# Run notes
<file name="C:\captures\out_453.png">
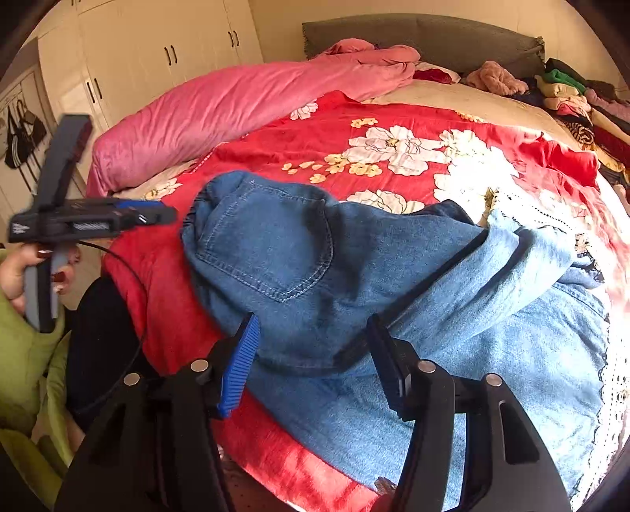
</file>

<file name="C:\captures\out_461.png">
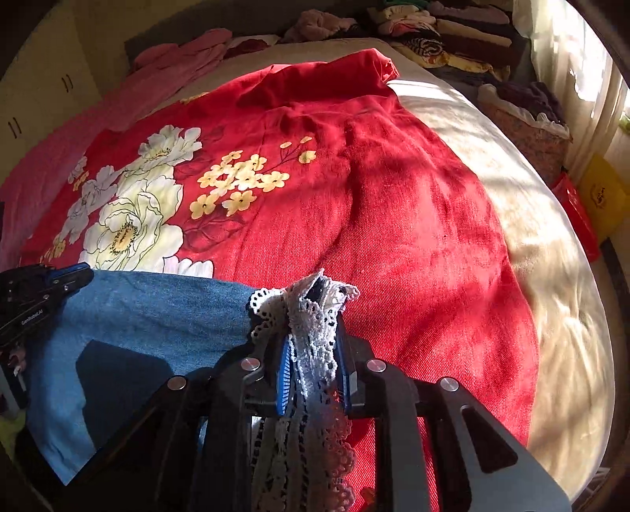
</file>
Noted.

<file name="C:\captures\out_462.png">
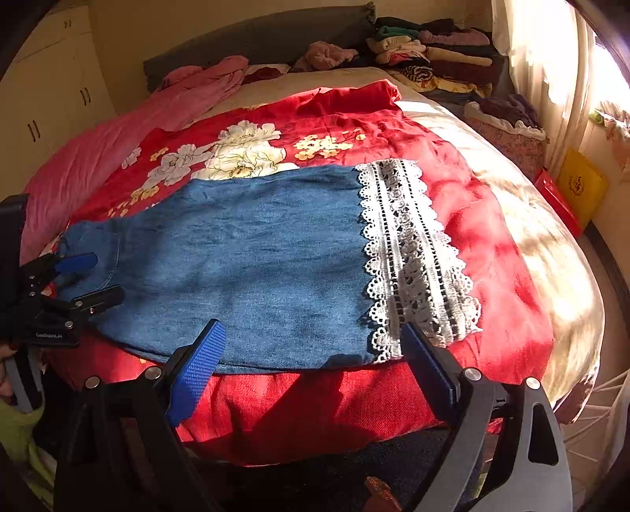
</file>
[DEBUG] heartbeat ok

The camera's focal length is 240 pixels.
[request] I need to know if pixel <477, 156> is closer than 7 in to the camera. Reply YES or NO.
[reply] NO
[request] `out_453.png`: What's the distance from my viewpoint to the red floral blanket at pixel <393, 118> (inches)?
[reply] about 15.3 in
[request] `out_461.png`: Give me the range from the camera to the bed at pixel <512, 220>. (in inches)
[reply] about 5.8 in
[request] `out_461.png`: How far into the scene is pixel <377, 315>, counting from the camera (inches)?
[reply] about 4.7 in
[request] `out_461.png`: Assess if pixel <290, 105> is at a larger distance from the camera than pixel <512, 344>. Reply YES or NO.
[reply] YES
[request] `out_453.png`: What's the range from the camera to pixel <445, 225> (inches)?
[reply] about 6.1 in
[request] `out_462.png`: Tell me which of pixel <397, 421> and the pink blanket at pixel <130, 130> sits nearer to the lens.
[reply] pixel <397, 421>
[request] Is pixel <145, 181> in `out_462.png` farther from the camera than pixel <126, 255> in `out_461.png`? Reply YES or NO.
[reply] YES
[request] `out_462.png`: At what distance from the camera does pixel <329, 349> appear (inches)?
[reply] about 5.7 in
